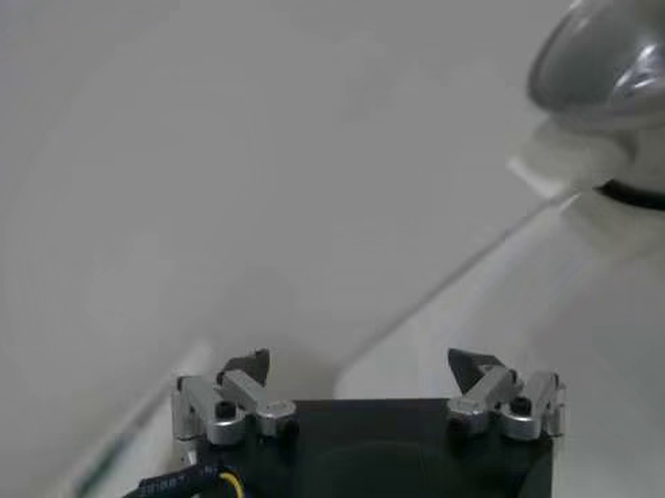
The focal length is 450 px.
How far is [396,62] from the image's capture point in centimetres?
53.1

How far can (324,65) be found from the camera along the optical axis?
53.2 centimetres

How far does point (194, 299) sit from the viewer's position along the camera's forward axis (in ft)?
2.127

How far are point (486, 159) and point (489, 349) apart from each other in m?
0.244

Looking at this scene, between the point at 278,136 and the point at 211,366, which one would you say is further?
the point at 211,366

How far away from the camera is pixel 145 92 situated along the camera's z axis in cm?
54.0

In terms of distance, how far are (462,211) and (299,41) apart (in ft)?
0.982

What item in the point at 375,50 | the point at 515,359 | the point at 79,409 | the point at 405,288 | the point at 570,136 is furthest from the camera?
the point at 79,409

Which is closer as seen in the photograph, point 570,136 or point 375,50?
point 570,136

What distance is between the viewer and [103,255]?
2.031 ft

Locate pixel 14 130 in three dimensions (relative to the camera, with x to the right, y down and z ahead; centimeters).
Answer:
(-39.5, -14.7, 55.2)

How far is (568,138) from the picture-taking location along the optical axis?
0.256m

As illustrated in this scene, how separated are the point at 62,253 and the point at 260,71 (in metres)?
0.372

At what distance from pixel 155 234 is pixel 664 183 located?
1.850ft

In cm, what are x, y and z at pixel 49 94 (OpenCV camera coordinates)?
(-34.2, -18.7, 53.7)

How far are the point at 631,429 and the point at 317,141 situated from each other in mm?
435

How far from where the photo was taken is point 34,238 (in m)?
0.607

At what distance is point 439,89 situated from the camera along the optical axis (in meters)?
0.543

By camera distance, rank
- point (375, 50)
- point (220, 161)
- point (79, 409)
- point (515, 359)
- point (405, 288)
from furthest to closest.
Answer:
point (79, 409)
point (405, 288)
point (220, 161)
point (375, 50)
point (515, 359)

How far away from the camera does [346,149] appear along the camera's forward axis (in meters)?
0.570

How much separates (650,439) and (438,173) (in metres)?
0.371

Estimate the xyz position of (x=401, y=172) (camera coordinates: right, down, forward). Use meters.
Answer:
(0.090, -0.099, 0.581)

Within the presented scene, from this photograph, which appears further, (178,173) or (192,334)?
(192,334)
